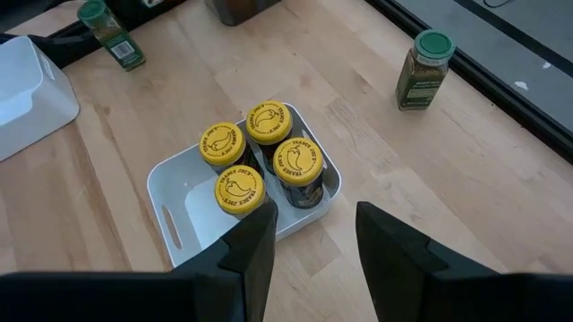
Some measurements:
**From the camera's view, if a tape measure were pulled out from the green-lidded spice jar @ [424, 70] to reach the gripper, which way would it extend, left or right?**
left

**If the green-lidded spice jar slid steadily leftward across the picture while the lid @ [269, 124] stayed put, would their side-to-side gap shrink at first?**
yes

**Which is nearer to bumping into the bottom border of the picture: the lid or the green-lidded spice jar?**
the lid

**Moving the white tray @ [192, 217] away from the photo's centre by pushing: which side is the pusher on, left or right?**
right

